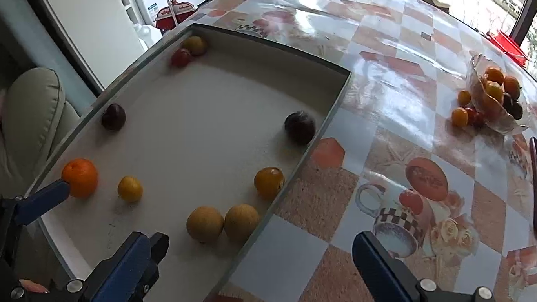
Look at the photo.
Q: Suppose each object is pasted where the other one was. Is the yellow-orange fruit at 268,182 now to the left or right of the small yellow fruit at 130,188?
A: left
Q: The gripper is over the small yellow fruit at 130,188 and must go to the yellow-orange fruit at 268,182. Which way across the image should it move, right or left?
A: right
